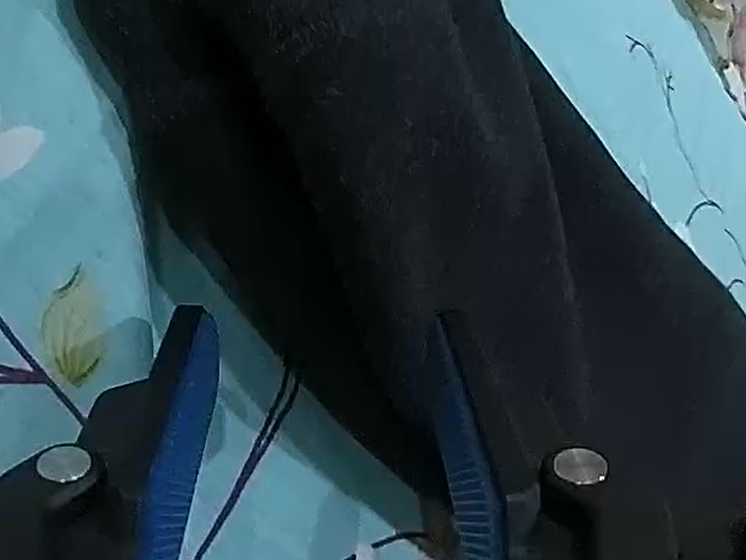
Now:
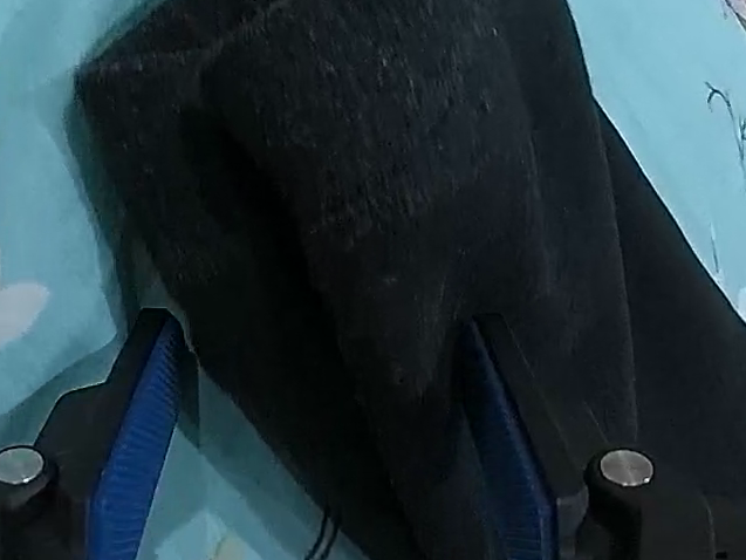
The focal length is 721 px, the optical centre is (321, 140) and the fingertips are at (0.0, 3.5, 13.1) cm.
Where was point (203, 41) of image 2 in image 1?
out of view
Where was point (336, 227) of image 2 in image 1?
[285, 51]
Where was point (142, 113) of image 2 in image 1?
out of view
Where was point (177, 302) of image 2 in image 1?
[148, 135]
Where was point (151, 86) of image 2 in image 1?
out of view
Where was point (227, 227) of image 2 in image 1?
[189, 73]
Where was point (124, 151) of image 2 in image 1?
[105, 17]
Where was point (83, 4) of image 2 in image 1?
out of view
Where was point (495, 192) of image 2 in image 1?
[418, 36]
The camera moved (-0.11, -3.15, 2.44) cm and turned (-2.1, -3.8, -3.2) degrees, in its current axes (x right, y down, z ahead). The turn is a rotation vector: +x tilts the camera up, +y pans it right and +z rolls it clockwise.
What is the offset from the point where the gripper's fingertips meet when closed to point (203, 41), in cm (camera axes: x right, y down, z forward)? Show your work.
Match in image 1: out of view, so can't triangulate
Estimated depth: about 13.6 cm
Right of the camera = (x - centre x) * depth / focal length = (203 - 321) * 13.6 / 721 = -2.2 cm
Down from the camera = (y - centre y) * depth / focal length = (41 - 140) * 13.6 / 721 = -1.9 cm
From the fingertips = (right, down, depth) - fingertips = (-2.2, -1.9, 13.6) - (0.0, 3.5, 13.1) = (-2.2, -5.4, 0.5) cm
Is that point where the fingertips would close? no
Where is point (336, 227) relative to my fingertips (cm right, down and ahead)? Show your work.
Match in image 1: (285, 51)
Lens distortion: small
Without the rotation = (285, 51) rotated by (2.1, 3.8, 3.2) degrees = (339, 24)
Shift in y = 24 - 227 = -203 px
Pixels from centre = 24 - 140 = -116 px
Depth = (focal length * move down - pixels from centre * move ahead) / shift = (721 * (-3.15) - (-116) * 2.44) / (-203) = (-2271.15 - (-283.04)) / (-203) = -1988.11 / (-203) = 9.8 cm
Right of the camera = (x - centre x) * depth / focal length = (336 - 321) * 9.8 / 721 = 0.2 cm
Down from the camera = (y - centre y) * depth / focal length = (227 - 140) * 9.8 / 721 = 1.2 cm
From the fingertips = (right, down, depth) - fingertips = (0.2, 1.2, 9.8) - (0.0, 3.5, 13.1) = (0.2, -2.3, -3.3) cm
Is that point where the fingertips would close? no
